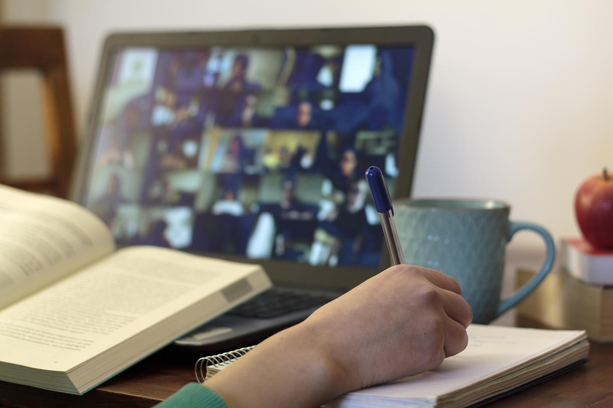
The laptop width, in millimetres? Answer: 359
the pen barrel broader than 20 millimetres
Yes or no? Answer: no
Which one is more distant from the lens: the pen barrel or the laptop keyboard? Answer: laptop keyboard
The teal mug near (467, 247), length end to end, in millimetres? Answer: 137
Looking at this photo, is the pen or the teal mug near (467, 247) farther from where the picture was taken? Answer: teal mug
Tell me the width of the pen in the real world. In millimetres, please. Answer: 10
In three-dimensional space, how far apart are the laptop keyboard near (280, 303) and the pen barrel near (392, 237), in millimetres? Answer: 199
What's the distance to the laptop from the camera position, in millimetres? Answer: 984
